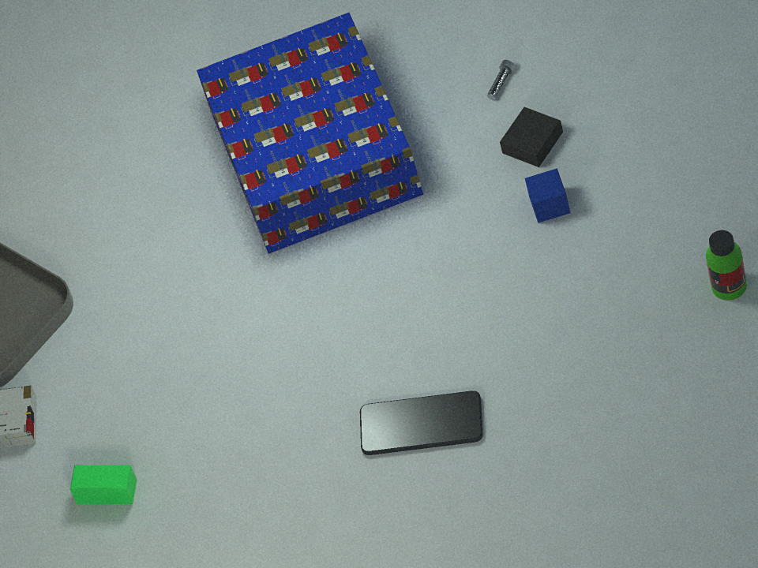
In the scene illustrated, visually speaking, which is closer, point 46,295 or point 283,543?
point 283,543

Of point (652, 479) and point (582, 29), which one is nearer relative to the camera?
point (652, 479)

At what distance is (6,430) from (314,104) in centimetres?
57.6

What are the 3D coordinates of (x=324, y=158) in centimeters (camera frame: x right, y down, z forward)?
(-6.9, -15.9, 453.6)

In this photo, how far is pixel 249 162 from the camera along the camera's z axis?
4553 millimetres

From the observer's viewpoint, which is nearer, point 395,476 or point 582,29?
point 395,476

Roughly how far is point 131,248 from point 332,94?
0.329 metres

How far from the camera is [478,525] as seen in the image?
4.295 m

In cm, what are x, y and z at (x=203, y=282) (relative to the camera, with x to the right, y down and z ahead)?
(-22.5, -0.2, 458.0)

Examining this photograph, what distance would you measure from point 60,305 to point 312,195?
360 mm

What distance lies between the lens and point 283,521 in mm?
4349

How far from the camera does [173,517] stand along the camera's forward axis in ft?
14.373

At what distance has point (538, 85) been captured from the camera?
4668 millimetres

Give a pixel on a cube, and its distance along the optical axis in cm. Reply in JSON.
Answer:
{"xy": [547, 195], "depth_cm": 450.8}

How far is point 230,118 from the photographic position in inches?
181.13

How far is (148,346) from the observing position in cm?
453.7

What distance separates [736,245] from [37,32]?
1.076 metres

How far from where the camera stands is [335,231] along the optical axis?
459.0 centimetres

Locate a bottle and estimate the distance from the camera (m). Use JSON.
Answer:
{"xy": [726, 266], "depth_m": 4.363}
